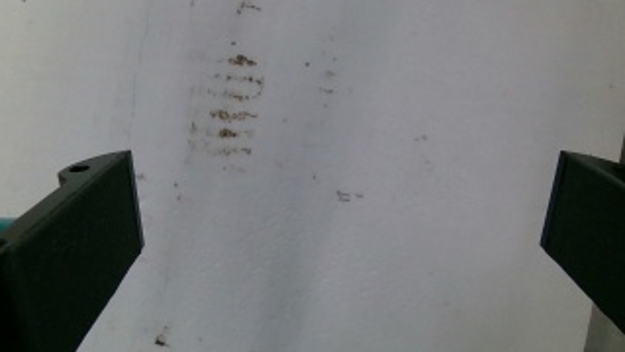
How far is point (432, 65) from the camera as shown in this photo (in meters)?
0.259

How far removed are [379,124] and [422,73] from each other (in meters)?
0.041

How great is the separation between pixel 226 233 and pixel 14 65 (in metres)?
0.169

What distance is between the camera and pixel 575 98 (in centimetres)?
26.0

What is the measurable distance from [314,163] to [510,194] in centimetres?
12.1

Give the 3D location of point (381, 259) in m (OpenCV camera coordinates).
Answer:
(0.042, 0.051, 0.264)

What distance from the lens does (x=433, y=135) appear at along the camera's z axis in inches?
10.25

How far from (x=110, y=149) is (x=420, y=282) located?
208 mm

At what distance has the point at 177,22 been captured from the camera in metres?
0.256

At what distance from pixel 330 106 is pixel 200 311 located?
15.0 cm

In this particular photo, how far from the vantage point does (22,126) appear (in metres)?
0.259

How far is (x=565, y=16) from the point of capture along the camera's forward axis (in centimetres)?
25.7

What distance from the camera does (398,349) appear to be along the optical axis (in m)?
0.267

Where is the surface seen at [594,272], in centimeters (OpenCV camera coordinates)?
(5.7, 1.9, 8.7)

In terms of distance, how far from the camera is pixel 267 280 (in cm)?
26.4

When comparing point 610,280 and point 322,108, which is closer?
point 610,280

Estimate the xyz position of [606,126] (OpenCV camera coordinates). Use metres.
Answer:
(0.179, -0.031, 0.260)

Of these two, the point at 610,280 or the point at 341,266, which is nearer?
the point at 610,280

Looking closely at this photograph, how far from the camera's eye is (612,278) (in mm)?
82

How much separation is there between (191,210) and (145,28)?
0.116 meters

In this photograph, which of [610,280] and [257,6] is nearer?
[610,280]
